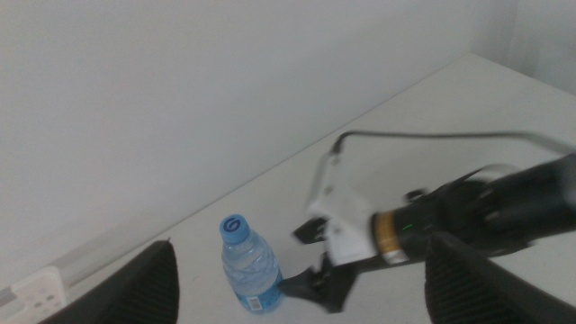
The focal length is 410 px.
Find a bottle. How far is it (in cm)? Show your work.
Position in the image: (248, 259)
Endpoints: (227, 275), (272, 252)
Apparent size = sqrt((272 - 227)^2 + (275 - 252)^2) = 51 px
True size: about 5.9 cm
Distance from the camera = focal length * true size / apparent size = 410 * 5.9 / 51 = 47.4 cm
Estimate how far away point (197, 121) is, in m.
0.617
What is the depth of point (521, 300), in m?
0.080
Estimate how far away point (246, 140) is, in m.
0.691
